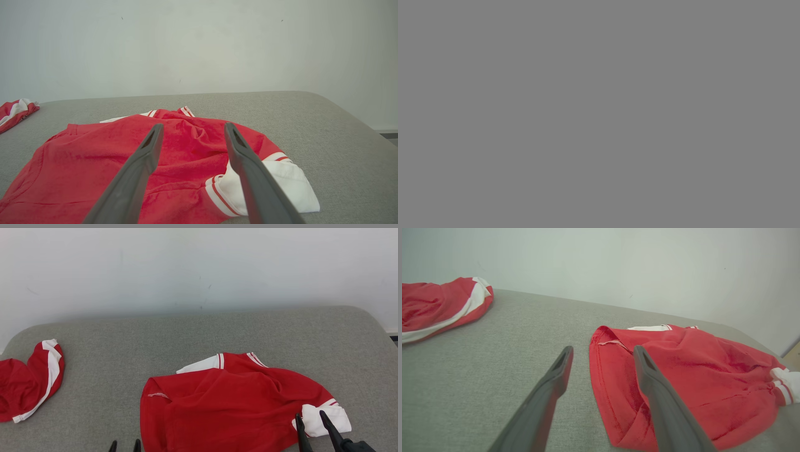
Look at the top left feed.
Please estimate how far the surface at (x=47, y=144) lies from the surface at (x=114, y=90). In centimetres, please. Tell me briefly.
=> My estimate is 51.5 centimetres.
Work out how much farther the surface at (x=114, y=90) lies from the camera than the surface at (x=313, y=24) does. In centimetres, please. Tell me briefly.
=> Estimated 18.8 centimetres.
Depth difference? the surface at (x=217, y=62) vs. the surface at (x=167, y=169). In centimetres, please. Tell me briefly.
=> Estimated 38.6 centimetres.
which is nearer, the surface at (x=47, y=144) or the surface at (x=65, y=123)
Tell me briefly.
=> I'd say the surface at (x=47, y=144).
Find the depth of the surface at (x=131, y=30). In centimetres, please. Tell me briefly.
=> Roughly 55.8 centimetres.
